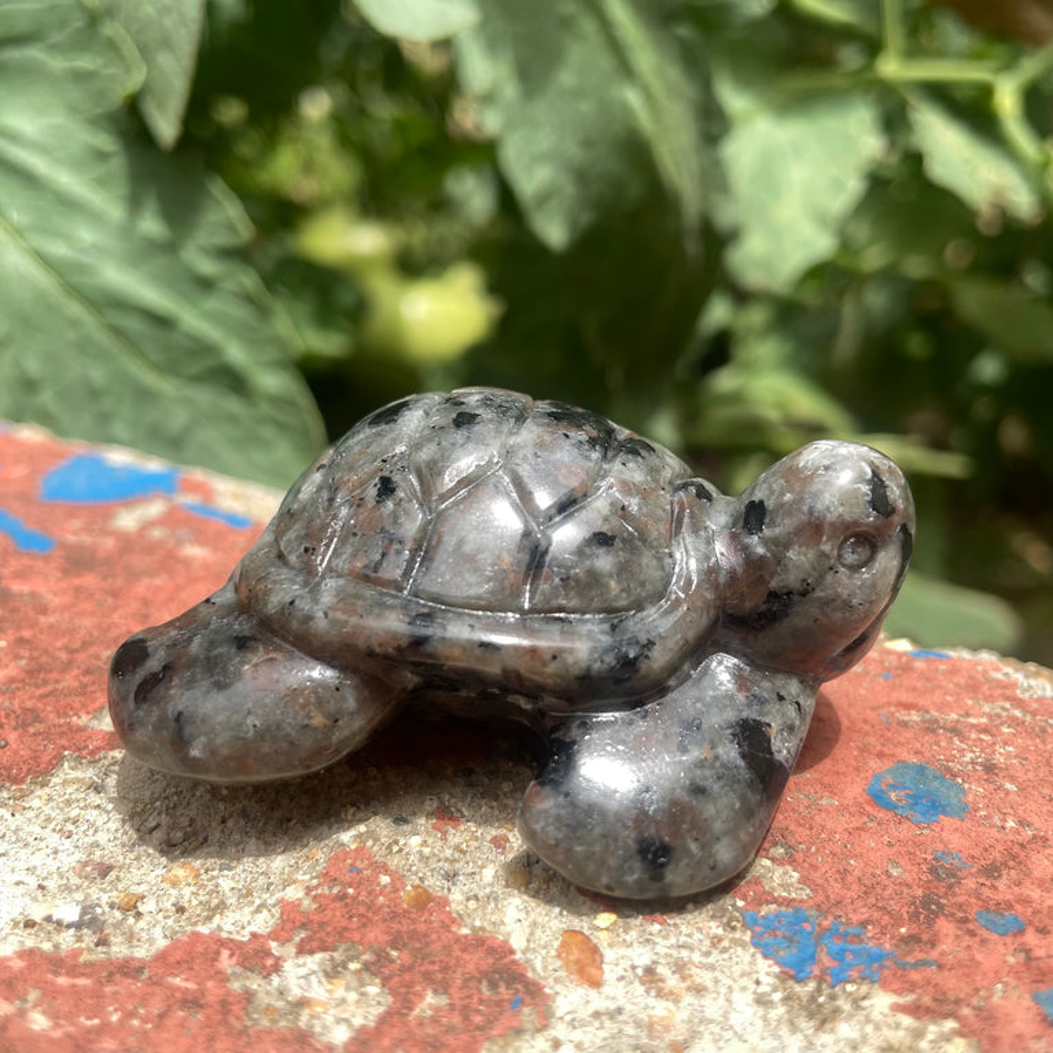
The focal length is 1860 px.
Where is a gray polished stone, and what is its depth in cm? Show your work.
Position in the image: (538, 625)
Opposite edges: (121, 647), (884, 614)
Apparent span = sqrt((884 - 121)^2 + (647 - 614)^2) = 764 px
True span: about 4.8 cm
Depth = focal length * true span / apparent span = 1860 * 4.8 / 764 = 11.7 cm
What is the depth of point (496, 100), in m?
0.161
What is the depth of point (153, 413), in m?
0.169
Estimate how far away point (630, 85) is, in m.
0.165
